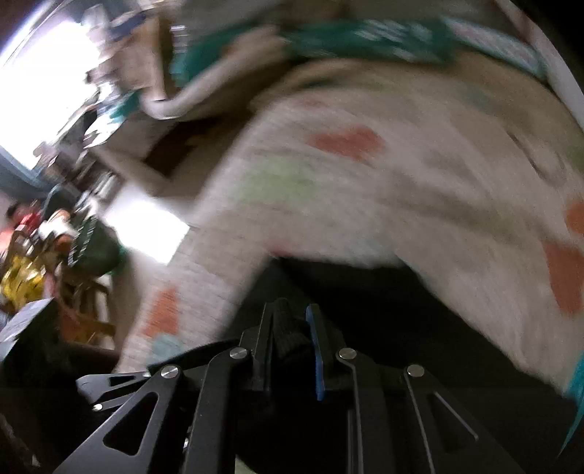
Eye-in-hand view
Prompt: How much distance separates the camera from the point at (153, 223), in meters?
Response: roughly 0.927 meters

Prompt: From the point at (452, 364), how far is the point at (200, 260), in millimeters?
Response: roughly 271 millimeters

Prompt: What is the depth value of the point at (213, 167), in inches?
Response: roughly 36.9 inches

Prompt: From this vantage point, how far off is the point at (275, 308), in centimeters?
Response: roughly 12.0 centimeters

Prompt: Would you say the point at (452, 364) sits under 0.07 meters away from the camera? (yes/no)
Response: no

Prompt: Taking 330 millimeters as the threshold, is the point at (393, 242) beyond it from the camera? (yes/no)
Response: no

